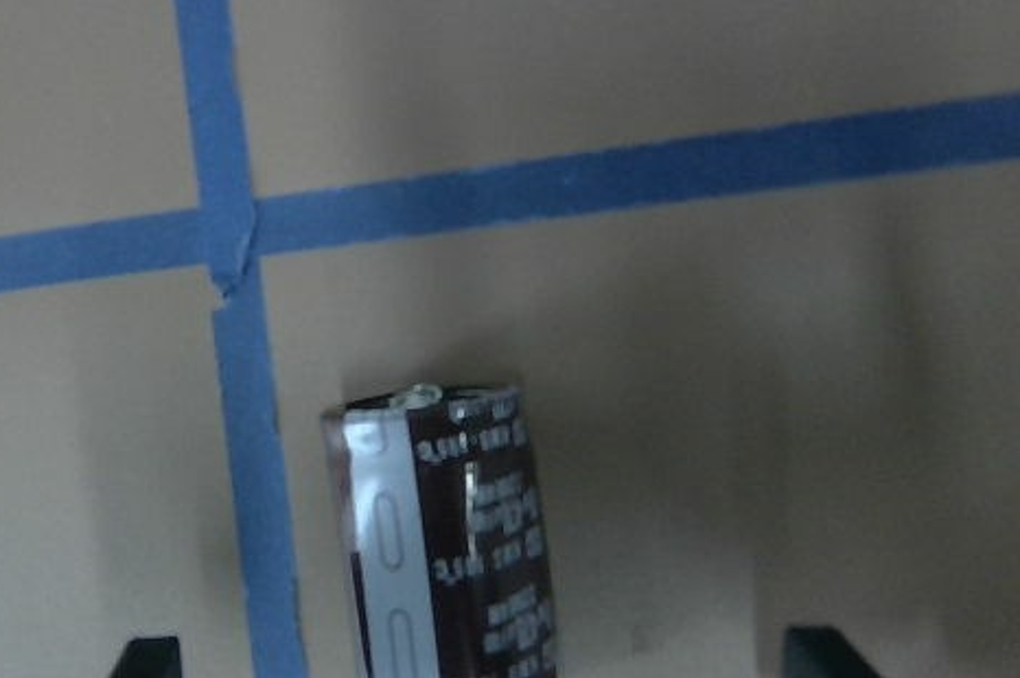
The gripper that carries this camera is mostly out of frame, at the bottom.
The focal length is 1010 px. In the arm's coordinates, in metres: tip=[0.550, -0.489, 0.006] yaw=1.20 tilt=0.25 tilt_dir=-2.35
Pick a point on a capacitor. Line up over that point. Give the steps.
Capacitor: pixel (436, 488)
Where the gripper would land: (473, 659)
Gap right in the image ≈ -0.002 m
Gap up in the image ≈ 0.032 m
Image right, in the arm's axes = (cos(yaw), sin(yaw)) = (cos(1.20), sin(1.20)) = (0.362, 0.932)
Image up, in the arm's axes = (-sin(yaw), cos(yaw)) = (-0.932, 0.362)
Move = gap right * image right + gap up * image up = -0.002 * (0.362, 0.932) + 0.032 * (-0.932, 0.362) = (-0.031, 0.010) m
Goal = tip + move = (0.550, -0.489) + (-0.031, 0.010) = (0.519, -0.479) m
Distance to move = sqrt((-0.031)^2 + 0.010^2) = 0.033 m
Already lined up (within 0.02 m)? 0.033 >= 0.02, so no
